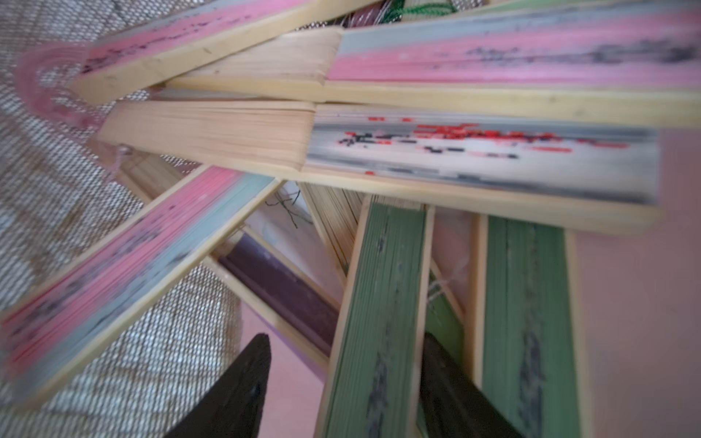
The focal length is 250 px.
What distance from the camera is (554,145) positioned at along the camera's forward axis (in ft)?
0.208

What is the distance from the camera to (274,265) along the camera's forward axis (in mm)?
115

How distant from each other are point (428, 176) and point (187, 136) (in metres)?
0.097

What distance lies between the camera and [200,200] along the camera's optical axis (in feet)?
0.323

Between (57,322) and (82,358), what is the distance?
16 millimetres

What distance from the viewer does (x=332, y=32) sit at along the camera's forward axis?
0.314 ft

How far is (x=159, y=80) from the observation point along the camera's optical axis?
4.15 inches

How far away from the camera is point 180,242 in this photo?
0.093m

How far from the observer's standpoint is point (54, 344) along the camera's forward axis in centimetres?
8.2

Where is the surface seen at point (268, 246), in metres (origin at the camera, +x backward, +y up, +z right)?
(-0.120, -0.016, -0.036)

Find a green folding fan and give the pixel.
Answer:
(379, 303)

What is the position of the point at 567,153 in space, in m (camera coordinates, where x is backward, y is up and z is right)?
(-0.062, 0.013, 0.057)

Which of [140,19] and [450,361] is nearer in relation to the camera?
[450,361]

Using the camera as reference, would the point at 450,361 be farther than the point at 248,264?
No

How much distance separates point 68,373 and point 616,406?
19.8 cm

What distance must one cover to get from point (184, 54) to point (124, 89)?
3.3 centimetres

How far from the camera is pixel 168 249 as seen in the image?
3.63 inches

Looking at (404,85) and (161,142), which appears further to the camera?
(161,142)
